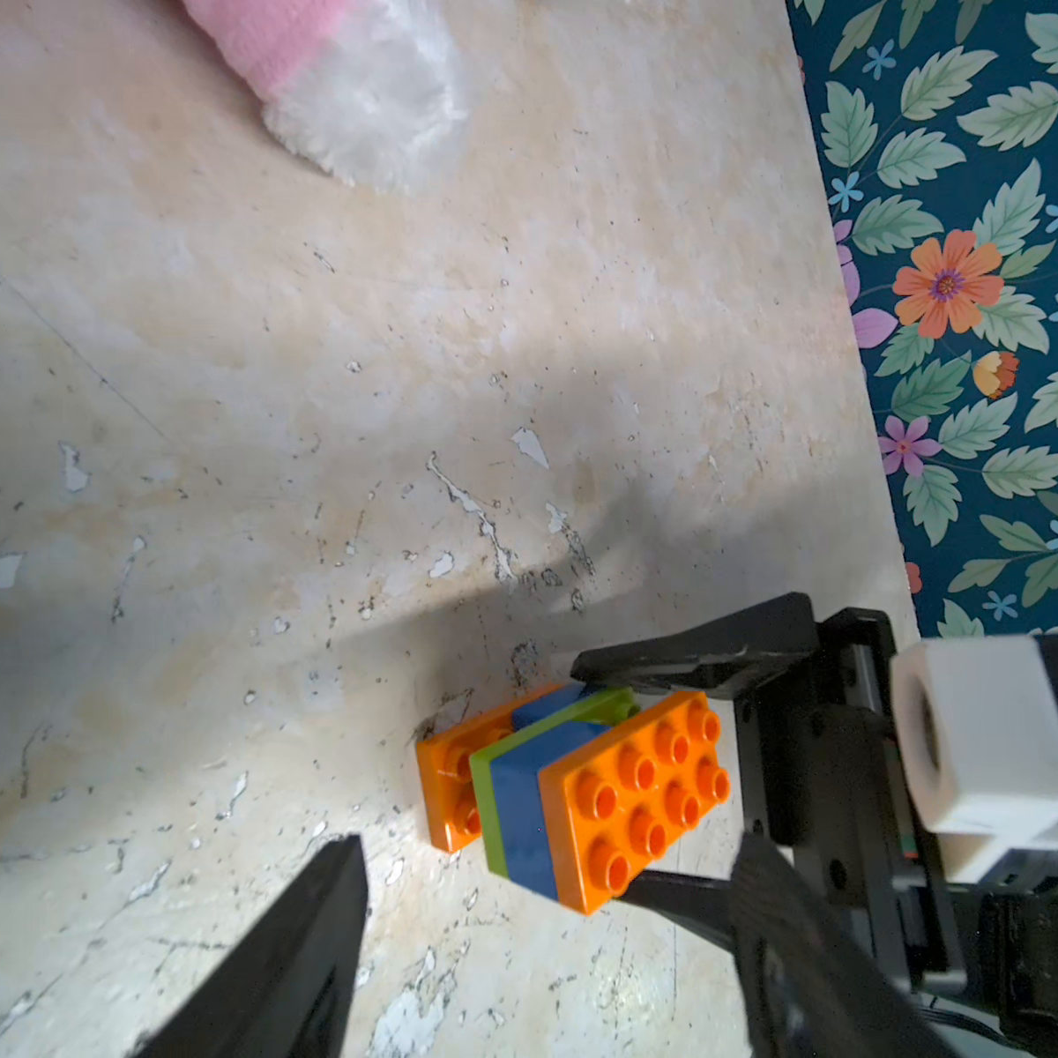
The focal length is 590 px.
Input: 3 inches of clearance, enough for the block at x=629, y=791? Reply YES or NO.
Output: YES
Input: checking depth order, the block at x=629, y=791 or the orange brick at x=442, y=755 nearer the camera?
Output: Looks like the block.
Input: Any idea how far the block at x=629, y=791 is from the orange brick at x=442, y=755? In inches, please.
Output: They're about 2.5 inches apart.
